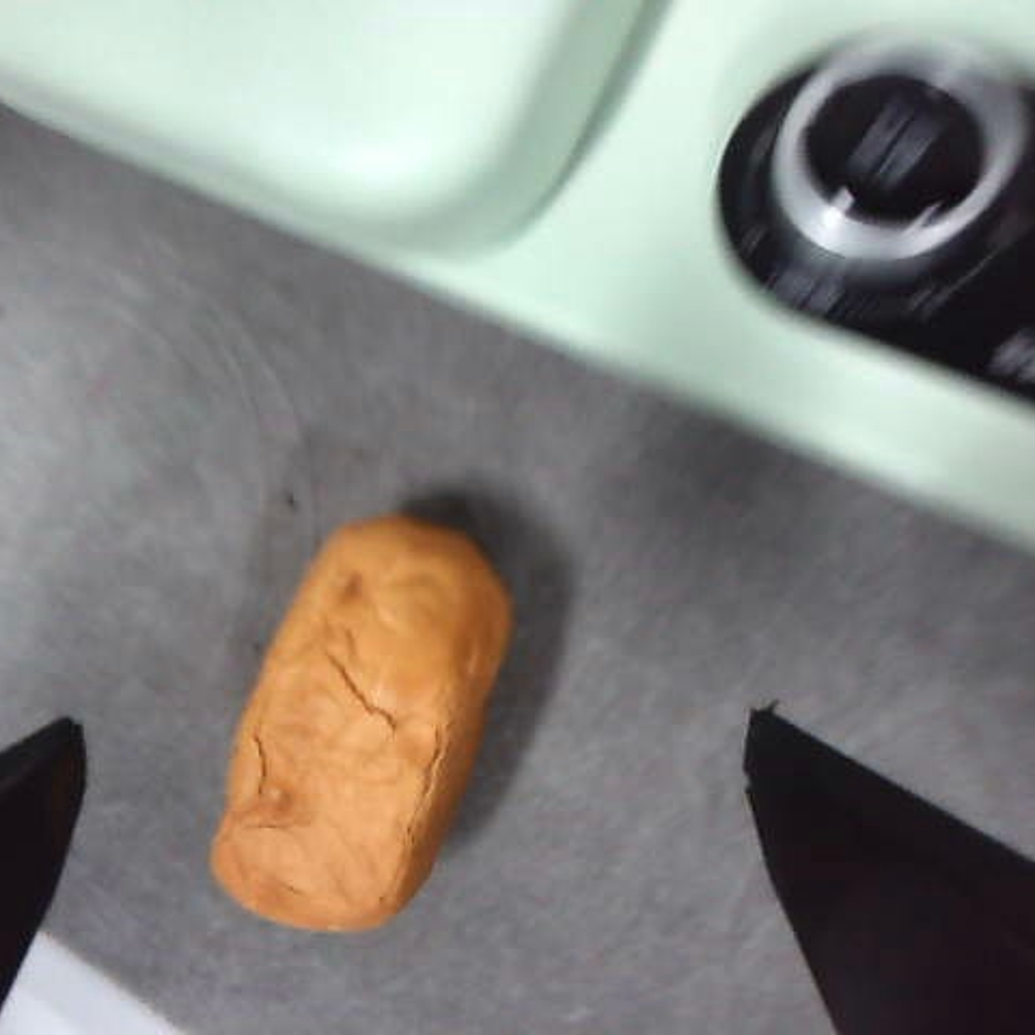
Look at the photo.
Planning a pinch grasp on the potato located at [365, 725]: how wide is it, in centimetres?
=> 4.9 cm.
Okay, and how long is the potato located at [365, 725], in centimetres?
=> 9.0 cm.
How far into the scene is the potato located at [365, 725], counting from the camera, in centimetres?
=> 19.6 cm.
